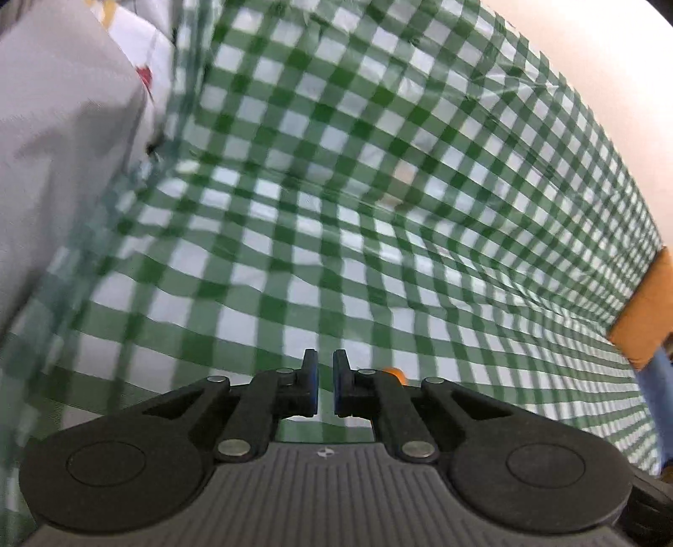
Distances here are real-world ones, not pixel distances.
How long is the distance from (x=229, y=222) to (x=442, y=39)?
399mm

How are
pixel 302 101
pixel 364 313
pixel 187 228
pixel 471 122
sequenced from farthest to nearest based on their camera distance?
1. pixel 471 122
2. pixel 302 101
3. pixel 364 313
4. pixel 187 228

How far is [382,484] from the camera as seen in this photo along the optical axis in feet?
0.16

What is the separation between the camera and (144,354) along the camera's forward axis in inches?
7.90

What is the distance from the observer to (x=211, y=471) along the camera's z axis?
2.02 inches

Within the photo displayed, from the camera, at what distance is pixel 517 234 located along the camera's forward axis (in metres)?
0.54

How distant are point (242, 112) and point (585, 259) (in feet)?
2.68

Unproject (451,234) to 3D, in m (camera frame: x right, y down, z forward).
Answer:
(0.223, -0.084, 0.533)

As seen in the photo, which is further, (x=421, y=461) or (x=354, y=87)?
(x=354, y=87)

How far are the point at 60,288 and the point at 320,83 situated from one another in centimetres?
37.7

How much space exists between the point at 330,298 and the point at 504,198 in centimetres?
39.8

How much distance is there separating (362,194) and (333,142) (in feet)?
0.31

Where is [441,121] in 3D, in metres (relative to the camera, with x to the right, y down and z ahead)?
(0.169, -0.236, 0.401)

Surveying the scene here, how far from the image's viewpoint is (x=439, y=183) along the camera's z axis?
18.49 inches

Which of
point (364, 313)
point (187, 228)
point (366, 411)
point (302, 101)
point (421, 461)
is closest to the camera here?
point (421, 461)

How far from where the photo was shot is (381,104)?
38.1 centimetres

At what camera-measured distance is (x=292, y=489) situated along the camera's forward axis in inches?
1.89

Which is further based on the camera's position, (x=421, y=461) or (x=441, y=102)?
(x=441, y=102)

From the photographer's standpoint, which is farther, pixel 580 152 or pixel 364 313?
pixel 580 152

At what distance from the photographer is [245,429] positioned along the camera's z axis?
0.218 ft

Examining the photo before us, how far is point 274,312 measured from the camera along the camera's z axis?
29.0 centimetres

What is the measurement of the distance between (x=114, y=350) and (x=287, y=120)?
0.35 m

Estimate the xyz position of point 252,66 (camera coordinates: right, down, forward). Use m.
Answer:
(-0.098, -0.276, 0.326)
